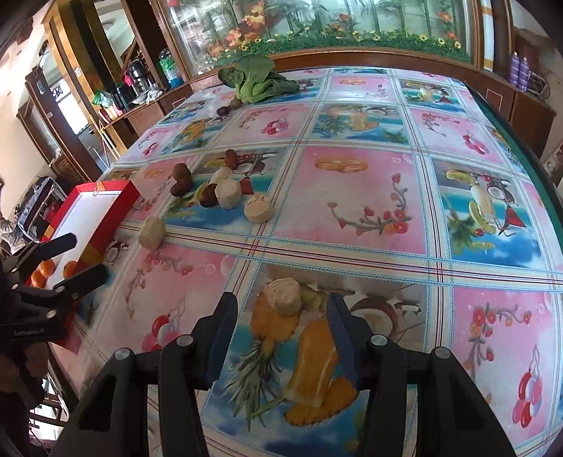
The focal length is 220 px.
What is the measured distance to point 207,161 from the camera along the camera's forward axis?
0.275 meters

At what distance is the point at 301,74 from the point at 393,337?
0.529 meters

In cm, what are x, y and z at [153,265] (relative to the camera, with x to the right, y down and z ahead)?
(-12.1, 3.4, 18.6)

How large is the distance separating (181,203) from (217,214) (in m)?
0.059

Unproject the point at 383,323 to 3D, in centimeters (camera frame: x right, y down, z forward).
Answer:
(6.1, 5.6, 11.5)

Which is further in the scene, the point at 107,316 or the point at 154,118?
the point at 154,118

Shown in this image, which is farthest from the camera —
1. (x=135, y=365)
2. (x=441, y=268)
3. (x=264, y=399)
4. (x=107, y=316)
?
(x=107, y=316)

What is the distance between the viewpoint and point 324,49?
33.52 inches

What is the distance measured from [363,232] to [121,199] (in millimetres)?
294

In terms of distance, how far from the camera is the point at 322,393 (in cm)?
9.7

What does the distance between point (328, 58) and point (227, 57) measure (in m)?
0.585

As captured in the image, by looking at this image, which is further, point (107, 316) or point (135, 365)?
point (107, 316)

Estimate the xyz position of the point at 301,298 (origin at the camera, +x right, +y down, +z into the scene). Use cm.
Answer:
(1.3, 4.4, 13.8)

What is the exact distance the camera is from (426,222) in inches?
5.88

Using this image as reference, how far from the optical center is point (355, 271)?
14.1cm

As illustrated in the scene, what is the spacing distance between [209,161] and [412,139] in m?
0.255

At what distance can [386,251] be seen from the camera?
144 millimetres

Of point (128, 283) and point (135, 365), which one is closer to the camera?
point (135, 365)

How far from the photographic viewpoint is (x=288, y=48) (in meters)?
0.920

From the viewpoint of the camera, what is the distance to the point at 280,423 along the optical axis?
89 mm

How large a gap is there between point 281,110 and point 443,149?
249 mm

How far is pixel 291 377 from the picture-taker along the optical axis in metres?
0.107

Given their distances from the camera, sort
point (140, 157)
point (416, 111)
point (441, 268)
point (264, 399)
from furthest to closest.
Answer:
point (140, 157), point (416, 111), point (441, 268), point (264, 399)
